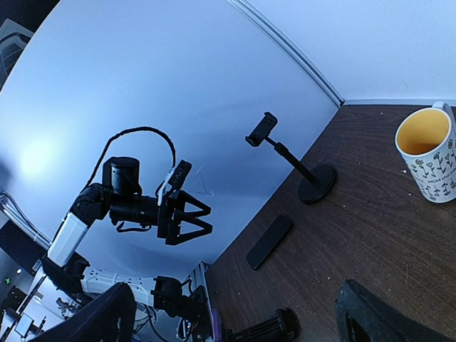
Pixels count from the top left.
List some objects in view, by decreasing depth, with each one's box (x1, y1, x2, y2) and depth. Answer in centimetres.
black smartphone: [246, 215, 293, 270]; 57.0 cm
black phone stand: [246, 112, 337, 204]; 55.2 cm
white floral mug: [395, 101, 456, 203]; 27.9 cm

